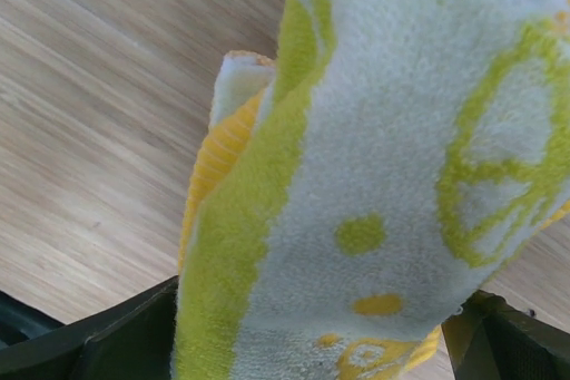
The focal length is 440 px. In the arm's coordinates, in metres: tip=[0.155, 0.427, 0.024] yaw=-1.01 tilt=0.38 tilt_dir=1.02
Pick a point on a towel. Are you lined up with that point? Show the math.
Towel: at (438, 111)
Where the gripper would land: (314, 287)
Offset right in the image ~ 0.029 m
Offset up in the image ~ 0.074 m
Image right, in the arm's axes = (cos(yaw), sin(yaw)) = (cos(-1.01), sin(-1.01)) = (0.532, -0.847)
Image up, in the arm's axes = (-sin(yaw), cos(yaw)) = (0.847, 0.532)
Move = offset right * image right + offset up * image up = 0.029 * (0.532, -0.847) + 0.074 * (0.847, 0.532) = (0.078, 0.015) m
Target = tip + move = (0.155, 0.427) + (0.078, 0.015) = (0.233, 0.442) m
Distance to move = sqrt(0.078**2 + 0.015**2) = 0.079 m
Lined up (within 0.02 m)? 0.079 >= 0.02, so no
